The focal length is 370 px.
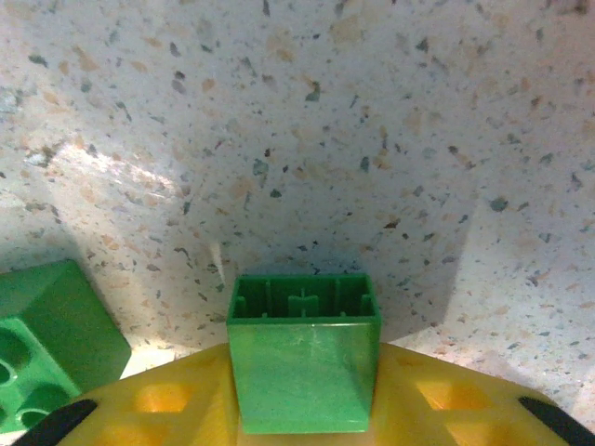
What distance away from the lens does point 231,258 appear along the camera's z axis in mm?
83

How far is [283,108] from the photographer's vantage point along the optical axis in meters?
0.067

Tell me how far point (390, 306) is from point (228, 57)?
6.6 cm

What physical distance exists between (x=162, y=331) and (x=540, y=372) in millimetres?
106

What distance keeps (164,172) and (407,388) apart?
63 mm

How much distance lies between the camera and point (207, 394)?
0.215ft

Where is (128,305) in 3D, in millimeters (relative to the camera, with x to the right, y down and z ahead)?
(-42, 19, 90)

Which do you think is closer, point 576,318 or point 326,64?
point 326,64

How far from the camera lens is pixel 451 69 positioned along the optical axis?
6.4cm

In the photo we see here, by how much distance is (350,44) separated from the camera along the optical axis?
0.062 metres

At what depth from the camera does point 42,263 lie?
3.29 inches

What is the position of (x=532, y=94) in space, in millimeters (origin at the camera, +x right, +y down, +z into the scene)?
(43, -24, 66)

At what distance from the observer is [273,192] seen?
75mm

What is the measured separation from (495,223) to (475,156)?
0.056 ft

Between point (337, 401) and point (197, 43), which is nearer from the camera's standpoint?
point (197, 43)

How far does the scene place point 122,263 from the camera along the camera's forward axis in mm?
84
